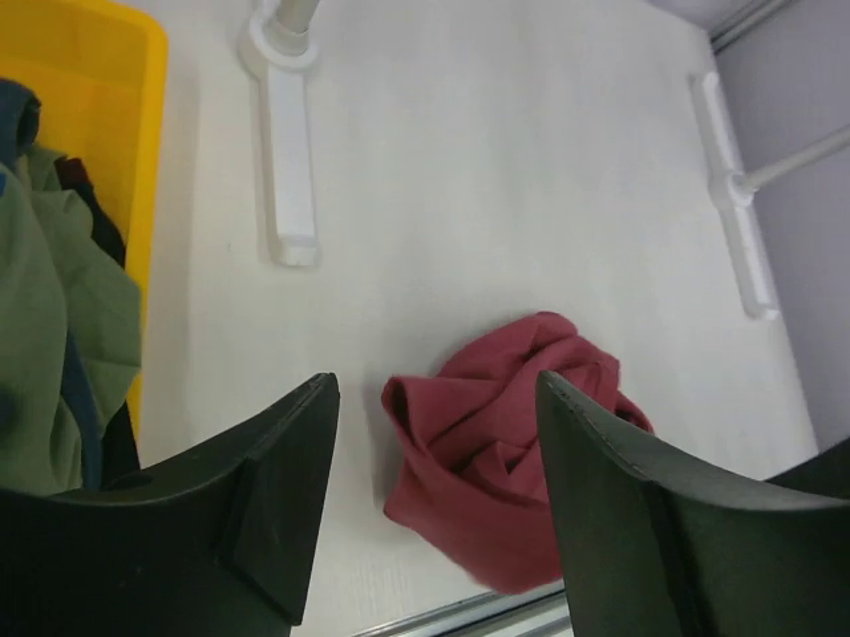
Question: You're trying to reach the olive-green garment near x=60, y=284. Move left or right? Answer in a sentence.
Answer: In the photo, the olive-green garment near x=60, y=284 is found to the left of the gripper.

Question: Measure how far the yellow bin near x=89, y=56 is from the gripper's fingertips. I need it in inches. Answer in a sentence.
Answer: Distance from the claw tips to the yellow bin near x=89, y=56 is estimated at 13.4 in.

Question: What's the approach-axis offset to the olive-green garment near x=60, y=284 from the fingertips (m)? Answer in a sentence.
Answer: The fingertips would draw level with the olive-green garment near x=60, y=284 after a forward move of 0.075 m.

